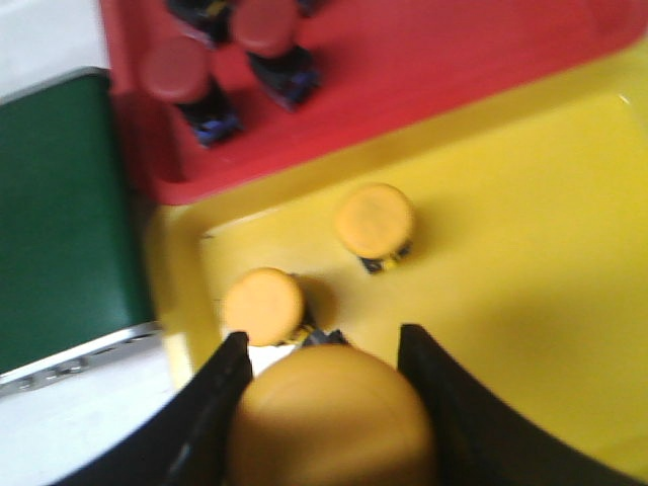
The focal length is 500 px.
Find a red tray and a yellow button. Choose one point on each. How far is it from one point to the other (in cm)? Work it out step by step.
Red tray: at (426, 72), depth ≈ 33.5 cm
Yellow button: at (331, 415), depth ≈ 8.6 cm
Offset in the image plane ≈ 15.4 cm
Depth offset = 33.5 - 8.6 = 24.9 cm
Straight-line distance = √(offset in the image plane² + depth offset²) = √(15.4² + 24.9²) = 29.3 cm
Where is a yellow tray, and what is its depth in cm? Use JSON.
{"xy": [525, 264], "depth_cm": 30.1}
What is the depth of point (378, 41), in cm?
34.3
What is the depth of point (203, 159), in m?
0.338
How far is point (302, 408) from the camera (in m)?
0.087
